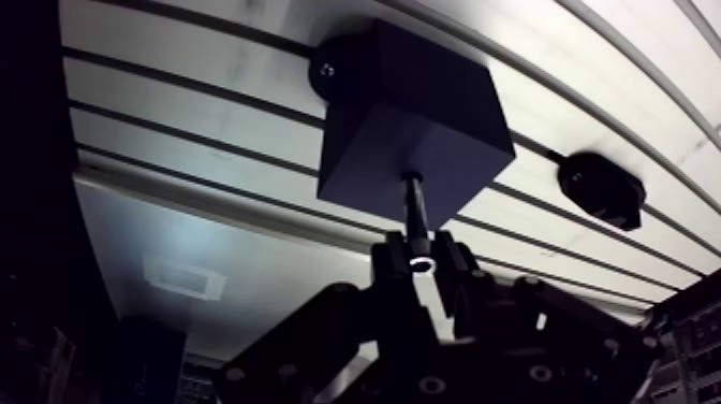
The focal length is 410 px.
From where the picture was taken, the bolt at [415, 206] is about 18.4cm away.
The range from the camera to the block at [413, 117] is 16.8cm.
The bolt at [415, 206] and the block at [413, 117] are 4.1cm apart.
